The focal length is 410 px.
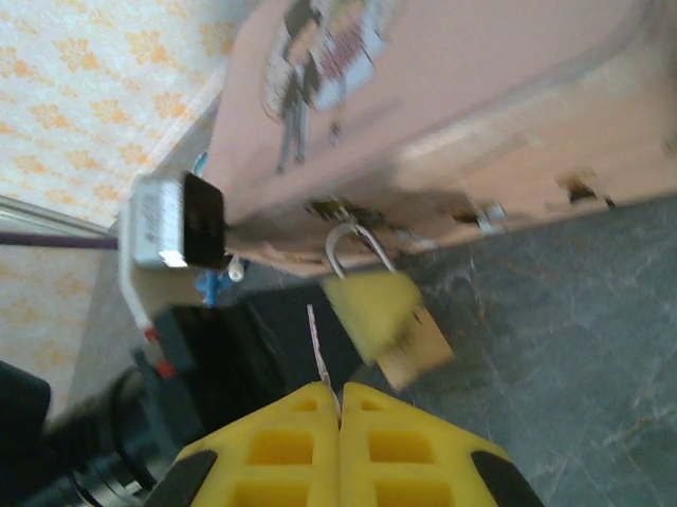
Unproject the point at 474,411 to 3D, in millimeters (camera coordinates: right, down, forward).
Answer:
(58, 71, 182)

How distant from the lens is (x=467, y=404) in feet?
0.607

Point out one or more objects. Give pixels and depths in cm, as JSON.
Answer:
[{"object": "small brass padlock", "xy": [421, 357], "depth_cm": 16.8}, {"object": "key", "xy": [321, 359], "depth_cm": 15.2}]

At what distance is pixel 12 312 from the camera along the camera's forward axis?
74.6cm

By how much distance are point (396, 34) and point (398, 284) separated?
98 mm

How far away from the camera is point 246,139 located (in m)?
0.234

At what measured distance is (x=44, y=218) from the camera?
817 millimetres

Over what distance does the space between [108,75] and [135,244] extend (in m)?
0.514

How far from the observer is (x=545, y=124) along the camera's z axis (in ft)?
0.383

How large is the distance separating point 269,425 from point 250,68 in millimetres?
245

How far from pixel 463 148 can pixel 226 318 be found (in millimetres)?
112

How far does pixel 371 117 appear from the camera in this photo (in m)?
0.155

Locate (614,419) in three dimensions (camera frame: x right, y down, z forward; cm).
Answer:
(9.6, 6.0, 14.4)

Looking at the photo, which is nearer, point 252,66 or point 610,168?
point 610,168

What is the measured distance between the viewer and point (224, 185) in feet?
0.779

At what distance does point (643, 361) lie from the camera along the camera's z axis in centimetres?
14.3

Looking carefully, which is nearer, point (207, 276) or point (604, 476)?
point (604, 476)

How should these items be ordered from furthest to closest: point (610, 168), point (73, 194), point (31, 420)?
point (73, 194) → point (31, 420) → point (610, 168)
